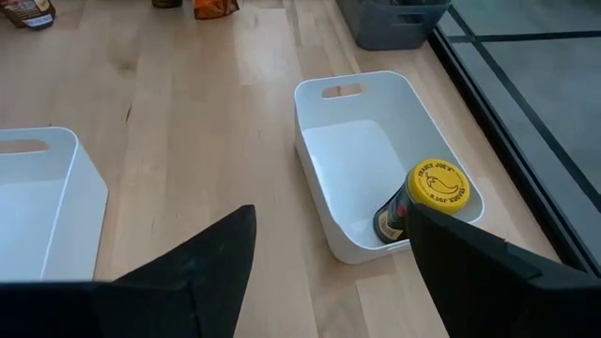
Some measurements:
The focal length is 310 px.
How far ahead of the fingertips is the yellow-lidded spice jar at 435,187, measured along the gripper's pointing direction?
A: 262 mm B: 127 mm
B: 127 mm
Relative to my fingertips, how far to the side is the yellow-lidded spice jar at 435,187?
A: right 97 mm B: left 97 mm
A: right 97 mm
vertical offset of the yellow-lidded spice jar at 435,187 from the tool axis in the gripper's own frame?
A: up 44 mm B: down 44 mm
B: down 44 mm
